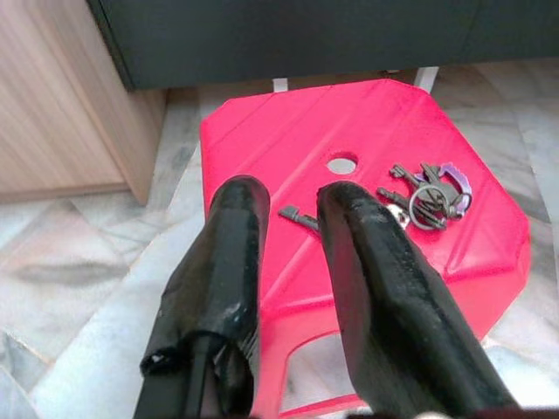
- distance from camera to pixel [458, 240]: 27 cm
- depth offset pixel [382, 105] relative to pixel [482, 176]: 7 cm
- further back: pixel [429, 140] or pixel [126, 248]: pixel [126, 248]
- pixel [216, 346] or pixel [287, 325] in front: pixel [216, 346]
- pixel [287, 325] distance from pixel [429, 140]: 22 cm
